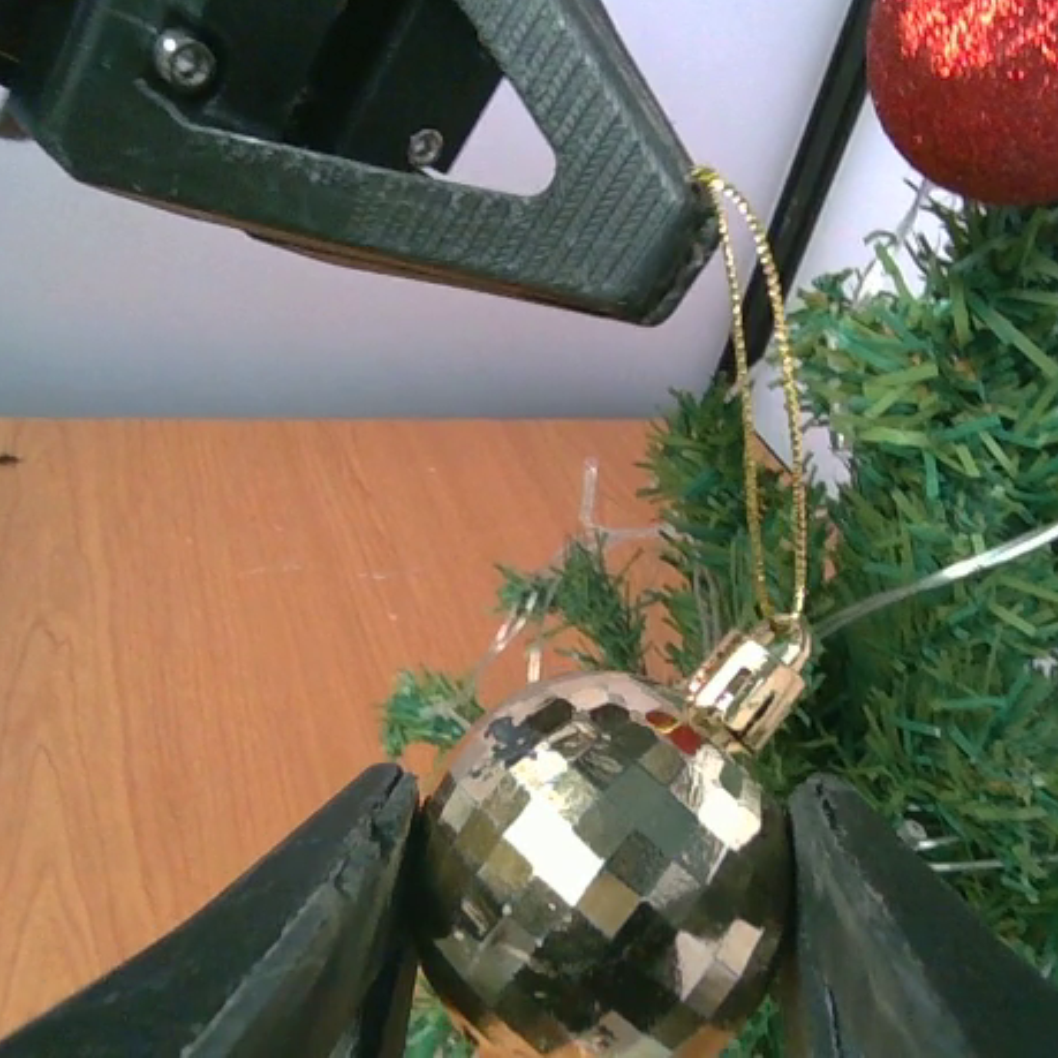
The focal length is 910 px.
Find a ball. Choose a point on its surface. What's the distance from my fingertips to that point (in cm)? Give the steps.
Where the fingertips would meet: at (612, 808), depth ~ 9.6 cm
Ball: at (607, 890), depth ~ 7.6 cm
Ahead = object depth - fingertip depth = 7.6 - 9.6 = -2.0 cm
Right of the fingertips ~ -0.1 cm
Down from the fingertips ~ 0.0 cm
Straight-line distance = sqrt(ahead**2 + right**2 + down**2) = sqrt((-2.0)**2 + (-0.1)**2 + 0.0**2) = 2.0 cm
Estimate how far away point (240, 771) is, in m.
0.444
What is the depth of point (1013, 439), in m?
0.161
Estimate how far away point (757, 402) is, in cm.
90.7
